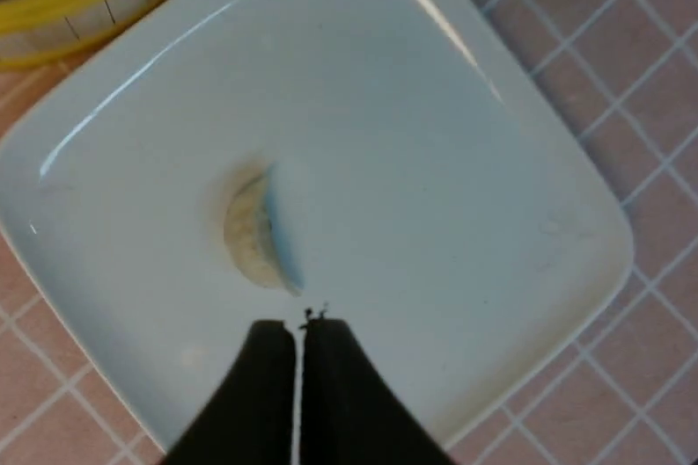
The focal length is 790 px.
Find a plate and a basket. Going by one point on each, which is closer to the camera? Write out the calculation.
Plate: at (320, 68), depth ≈ 38.2 cm
Basket: at (16, 32), depth ≈ 31.5 cm
Compare the depths: 31.5 < 38.2
Closer to the camera: basket
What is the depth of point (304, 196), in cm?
37.8
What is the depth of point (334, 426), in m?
0.085
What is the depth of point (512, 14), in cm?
39.8
